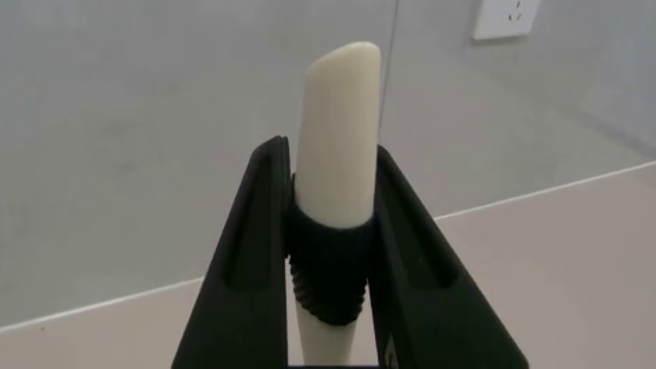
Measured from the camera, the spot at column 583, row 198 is 78 centimetres away.
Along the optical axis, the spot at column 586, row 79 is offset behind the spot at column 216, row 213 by 17 centimetres.
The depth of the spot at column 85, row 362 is 45 centimetres.
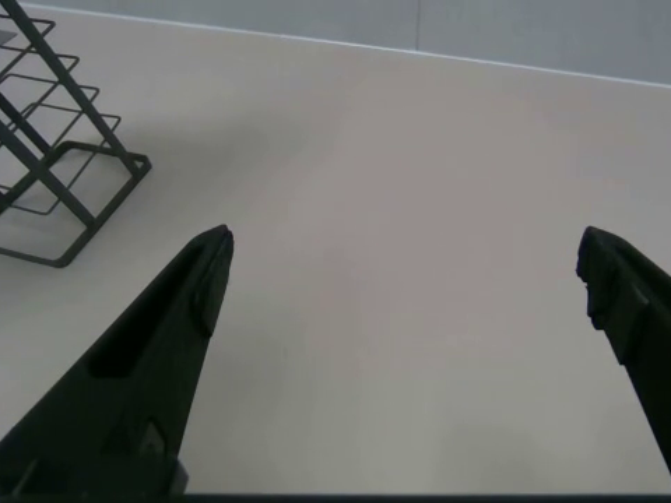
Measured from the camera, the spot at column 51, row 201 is 47 centimetres away.
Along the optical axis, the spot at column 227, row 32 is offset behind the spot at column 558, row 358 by 31 centimetres.
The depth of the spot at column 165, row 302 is 9 centimetres.
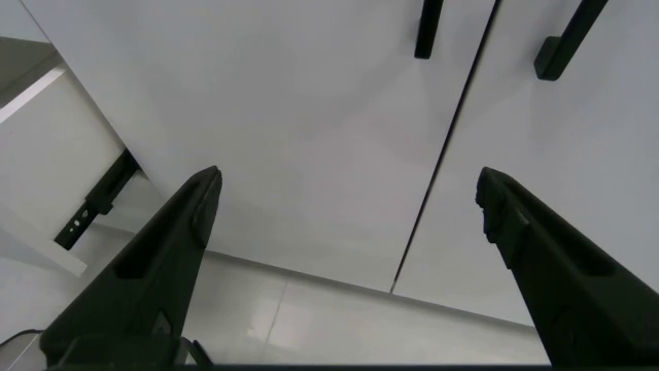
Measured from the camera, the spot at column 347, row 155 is 34 centimetres away.
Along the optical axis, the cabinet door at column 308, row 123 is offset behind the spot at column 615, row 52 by 12 centimetres.
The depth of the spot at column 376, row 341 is 61 centimetres.
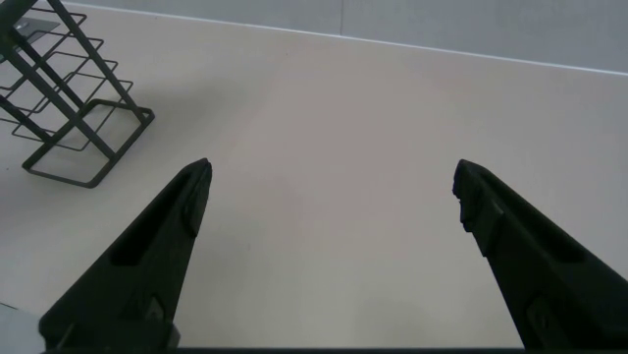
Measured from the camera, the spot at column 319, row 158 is 43 centimetres away.
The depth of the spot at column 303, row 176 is 42 centimetres.
